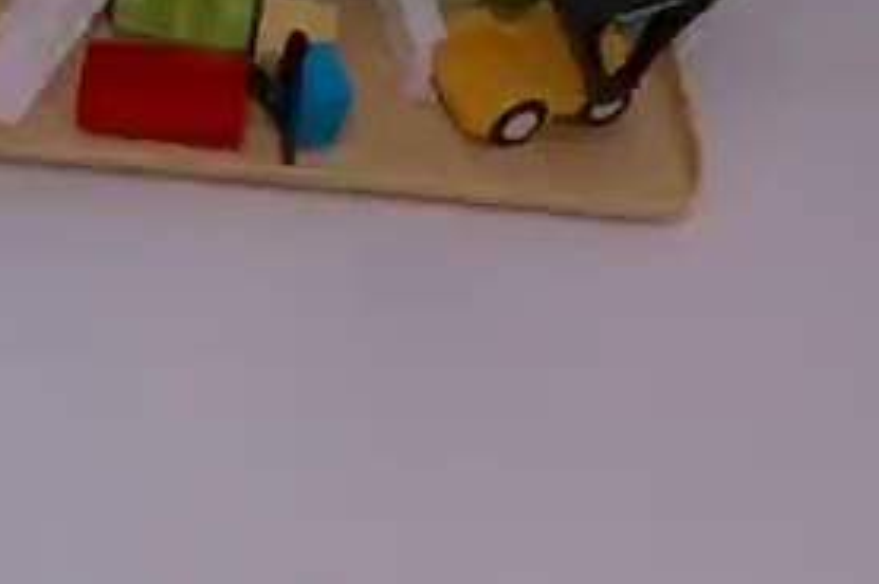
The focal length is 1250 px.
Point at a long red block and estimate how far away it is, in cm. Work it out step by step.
Pixel: (163, 93)
Endpoints: (79, 82), (246, 103)
Apparent size = √((246 - 79)² + (103 - 82)²) = 168 px
Real size ≈ 6.4 cm
Distance = focal length × real size / apparent size = 1250 × 6.4 / 168 = 47.6 cm
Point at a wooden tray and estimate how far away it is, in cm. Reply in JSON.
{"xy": [629, 166], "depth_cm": 57.3}
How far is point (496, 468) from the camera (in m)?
0.47
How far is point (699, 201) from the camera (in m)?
0.58
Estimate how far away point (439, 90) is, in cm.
55.6
